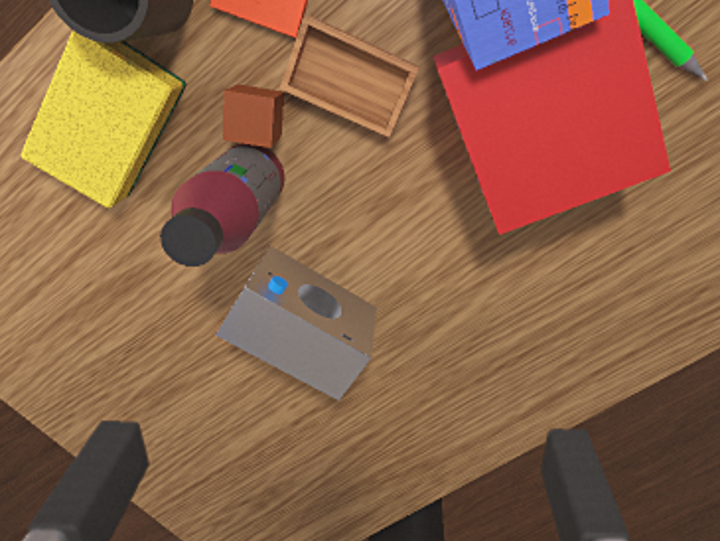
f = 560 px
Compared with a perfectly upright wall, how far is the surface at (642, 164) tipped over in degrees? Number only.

90

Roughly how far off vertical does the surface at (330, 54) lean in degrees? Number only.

90

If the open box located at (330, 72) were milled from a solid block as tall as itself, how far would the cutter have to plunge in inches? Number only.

0.6

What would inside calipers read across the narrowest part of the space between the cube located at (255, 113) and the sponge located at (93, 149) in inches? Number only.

1.4

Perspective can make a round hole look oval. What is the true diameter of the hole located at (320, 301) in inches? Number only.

1.5

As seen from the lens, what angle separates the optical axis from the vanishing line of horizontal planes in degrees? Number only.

64

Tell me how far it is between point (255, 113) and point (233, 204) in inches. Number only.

3.1

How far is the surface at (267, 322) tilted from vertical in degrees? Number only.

90

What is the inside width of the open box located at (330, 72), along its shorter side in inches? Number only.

1.6

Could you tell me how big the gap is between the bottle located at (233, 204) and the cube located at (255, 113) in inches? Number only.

0.3

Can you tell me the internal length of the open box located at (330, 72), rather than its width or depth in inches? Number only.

2.8

